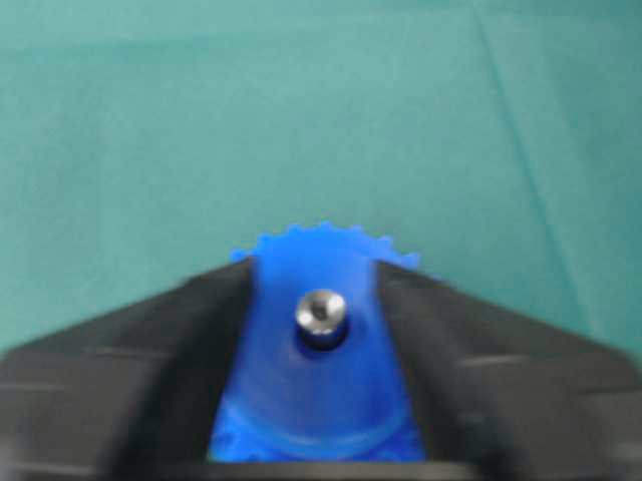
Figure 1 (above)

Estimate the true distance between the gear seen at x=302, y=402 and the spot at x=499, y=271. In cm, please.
9.7
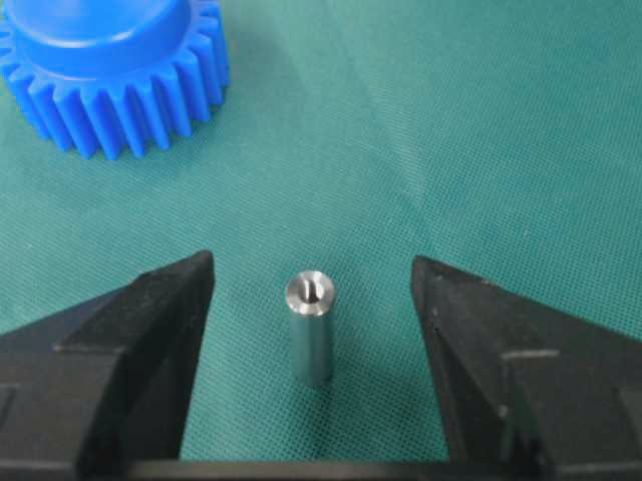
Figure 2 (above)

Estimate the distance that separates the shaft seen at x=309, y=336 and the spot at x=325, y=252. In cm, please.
5.0
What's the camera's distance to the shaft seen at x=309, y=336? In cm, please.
16.7
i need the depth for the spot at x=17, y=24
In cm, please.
20.7
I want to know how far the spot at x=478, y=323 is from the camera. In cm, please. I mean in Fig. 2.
10.4
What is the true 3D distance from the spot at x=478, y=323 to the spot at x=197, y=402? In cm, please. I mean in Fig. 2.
10.6
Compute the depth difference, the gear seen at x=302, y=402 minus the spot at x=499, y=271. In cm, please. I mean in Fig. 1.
-6.5
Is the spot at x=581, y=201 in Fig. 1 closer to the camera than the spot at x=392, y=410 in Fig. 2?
No
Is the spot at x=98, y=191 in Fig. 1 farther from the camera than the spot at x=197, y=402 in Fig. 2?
Yes
